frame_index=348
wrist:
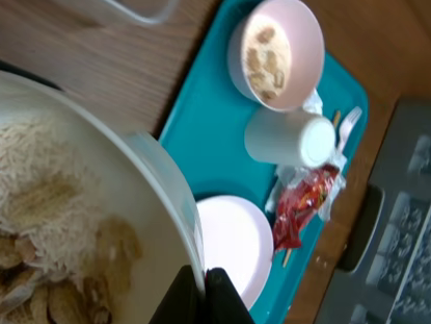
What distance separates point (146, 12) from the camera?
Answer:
325 mm
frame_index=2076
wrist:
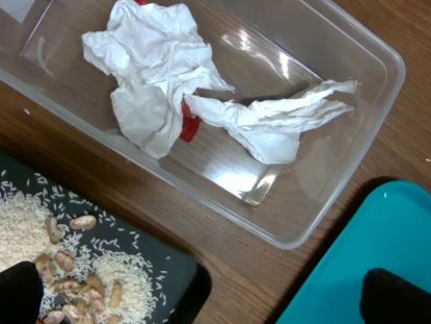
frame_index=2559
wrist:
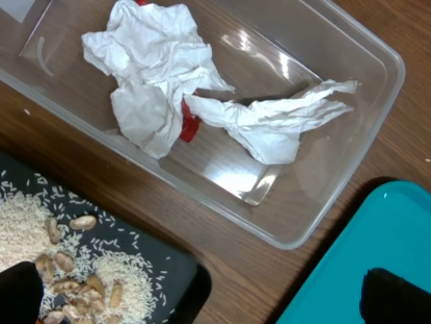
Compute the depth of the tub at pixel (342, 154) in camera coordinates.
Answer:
296 mm
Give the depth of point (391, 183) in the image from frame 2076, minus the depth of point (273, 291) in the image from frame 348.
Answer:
-120 mm
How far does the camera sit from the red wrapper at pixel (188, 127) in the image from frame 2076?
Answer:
318 mm
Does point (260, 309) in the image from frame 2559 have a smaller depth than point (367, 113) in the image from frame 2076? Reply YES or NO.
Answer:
NO
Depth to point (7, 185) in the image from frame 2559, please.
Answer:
324 mm
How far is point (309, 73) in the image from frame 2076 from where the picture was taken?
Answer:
365 mm
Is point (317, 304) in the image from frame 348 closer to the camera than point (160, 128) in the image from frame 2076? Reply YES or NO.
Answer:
NO
